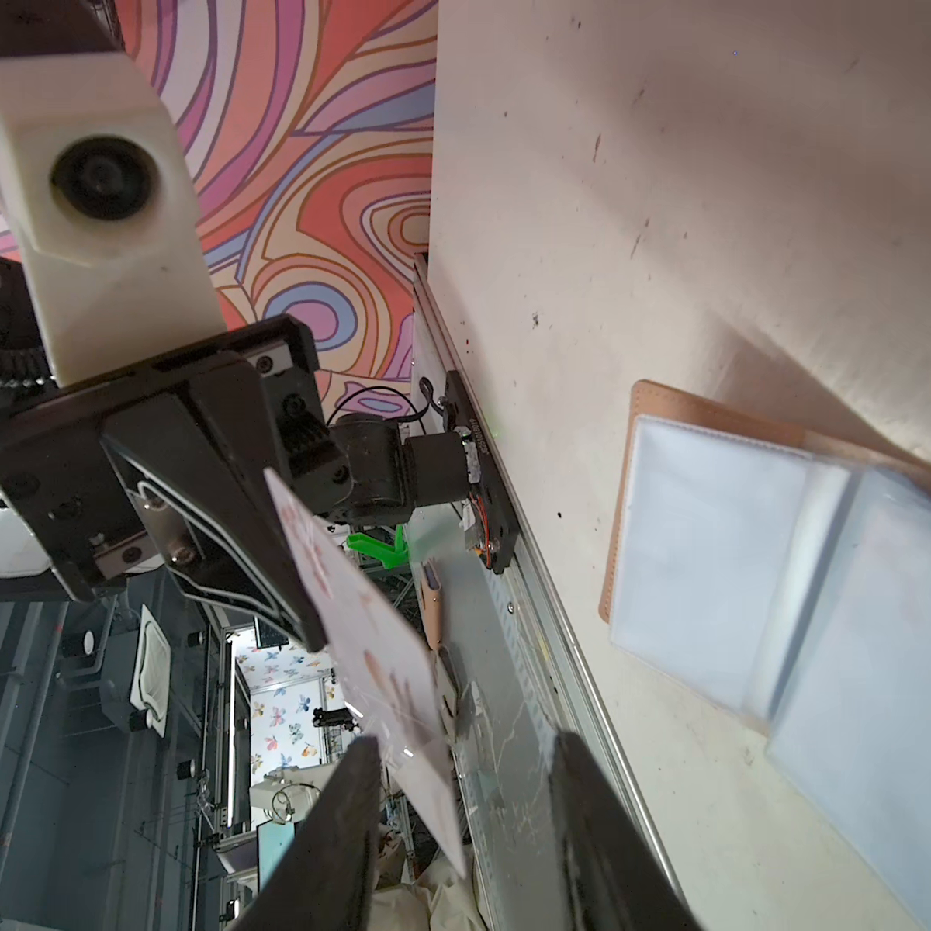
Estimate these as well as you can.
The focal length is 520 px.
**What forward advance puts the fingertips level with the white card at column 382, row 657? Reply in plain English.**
The forward distance from the fingertips along the gripper's pointing direction to the white card at column 382, row 657 is 10 mm.

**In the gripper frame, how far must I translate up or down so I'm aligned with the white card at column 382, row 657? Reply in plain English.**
In the tool frame, the up-or-down offset from the tool line to the white card at column 382, row 657 is 13 mm up.

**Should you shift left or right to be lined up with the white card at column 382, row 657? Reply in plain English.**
The lateral correction needed for the white card at column 382, row 657 is to the left.

